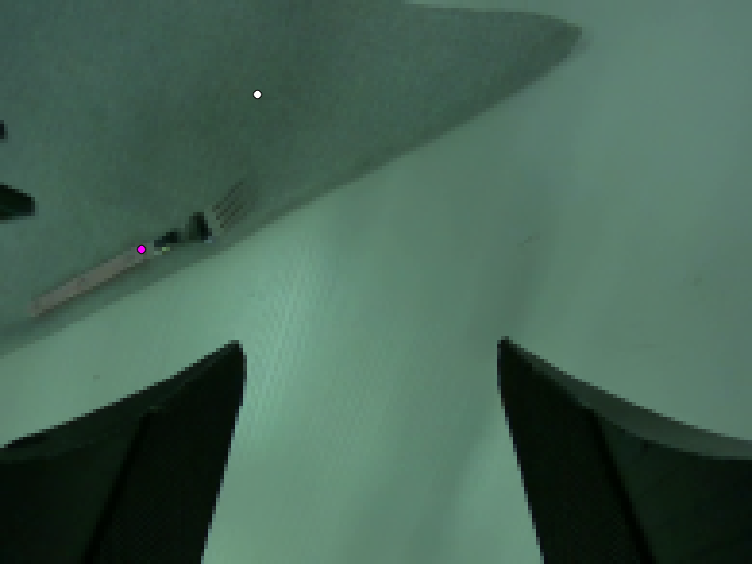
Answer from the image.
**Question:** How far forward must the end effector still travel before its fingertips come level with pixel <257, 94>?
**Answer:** 244 millimeters

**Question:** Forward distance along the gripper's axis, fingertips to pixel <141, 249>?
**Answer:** 168 millimeters

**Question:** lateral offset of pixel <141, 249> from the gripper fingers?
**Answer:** left 175 millimeters

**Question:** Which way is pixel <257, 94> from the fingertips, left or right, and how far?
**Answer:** left 82 millimeters

